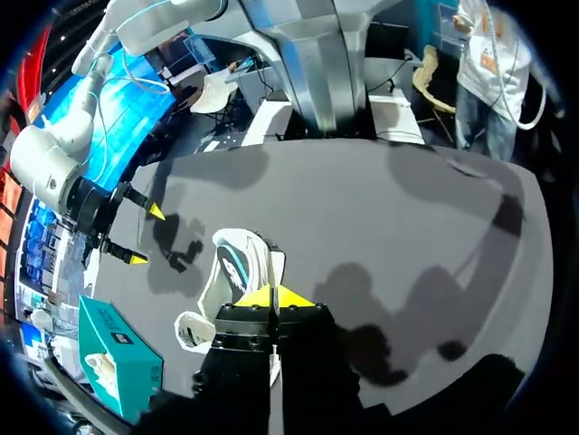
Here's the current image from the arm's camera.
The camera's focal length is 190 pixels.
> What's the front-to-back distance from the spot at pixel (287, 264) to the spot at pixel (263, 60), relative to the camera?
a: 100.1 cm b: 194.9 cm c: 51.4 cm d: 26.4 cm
c: 51.4 cm
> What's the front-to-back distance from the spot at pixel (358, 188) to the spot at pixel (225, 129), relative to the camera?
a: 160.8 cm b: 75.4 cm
a: 160.8 cm
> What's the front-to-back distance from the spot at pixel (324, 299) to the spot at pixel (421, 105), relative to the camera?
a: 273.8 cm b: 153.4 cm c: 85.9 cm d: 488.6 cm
c: 85.9 cm
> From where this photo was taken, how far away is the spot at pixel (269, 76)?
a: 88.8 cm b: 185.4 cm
a: 88.8 cm
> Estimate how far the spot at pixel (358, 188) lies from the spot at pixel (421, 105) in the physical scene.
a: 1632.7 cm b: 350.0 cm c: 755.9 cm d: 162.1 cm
d: 162.1 cm
